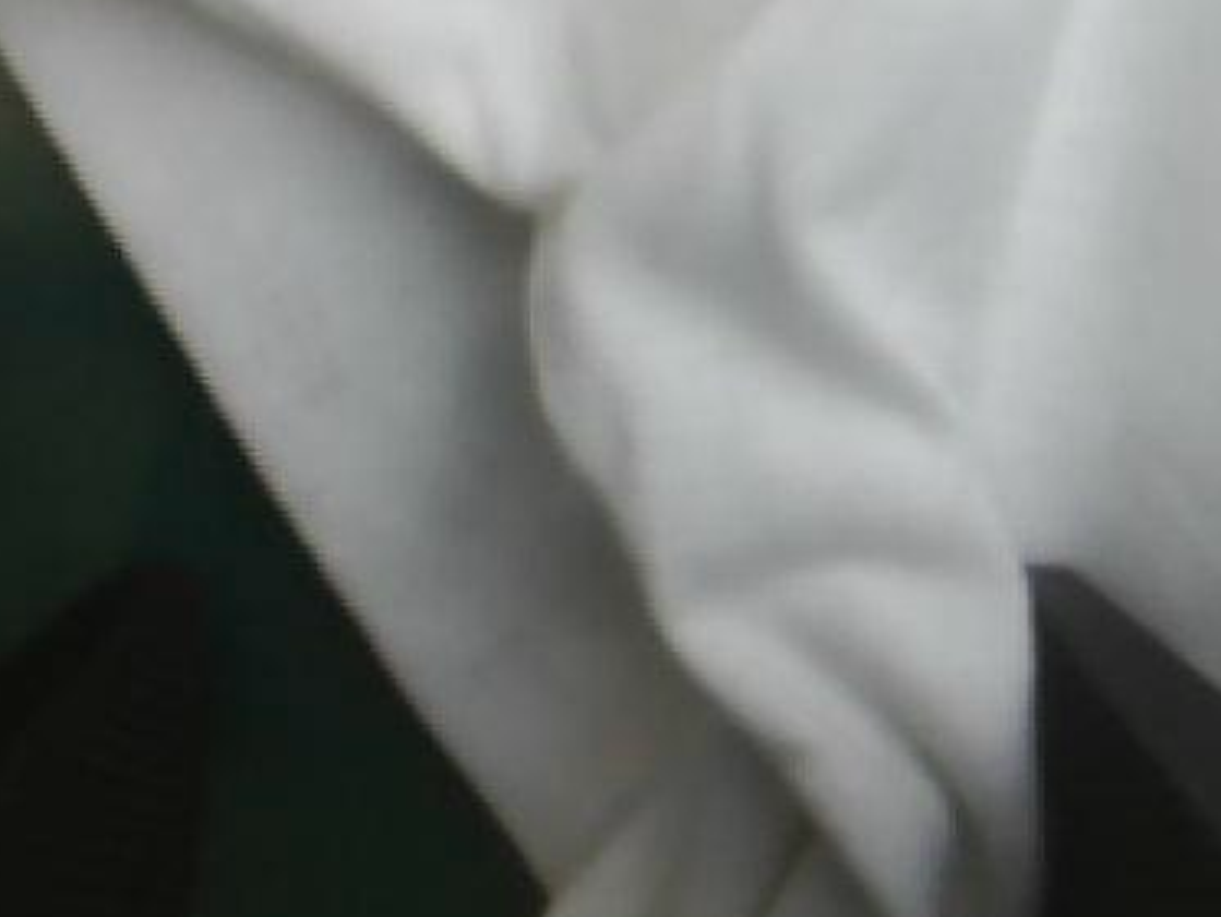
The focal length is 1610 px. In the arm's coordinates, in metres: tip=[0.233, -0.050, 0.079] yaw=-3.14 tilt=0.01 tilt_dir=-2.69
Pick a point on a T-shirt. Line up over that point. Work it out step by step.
T-shirt: at (800, 636)
Going straight down, the gripper lands at: (610, 682)
Offset right in the image ≈ 0.012 m
Offset up in the image ≈ 0.012 m
Image right, in the arm's axes = (cos(yaw), sin(yaw)) = (cos(-3.14), sin(-3.14)) = (-1.000, -0.002)
Image up, in the arm's axes = (-sin(yaw), cos(yaw)) = (0.002, -1.000)
Move = offset right * image right + offset up * image up = 0.012 * (-1.000, -0.002) + 0.012 * (0.002, -1.000) = (-0.012, -0.012) m
Target = tip + move = (0.233, -0.050) + (-0.012, -0.012) = (0.221, -0.062) m
Distance to move = sqrt((-0.012)^2 + (-0.012)^2) = 0.017 m
Lined up before moving (within 0.02 m)? 0.017 < 0.02, so yes
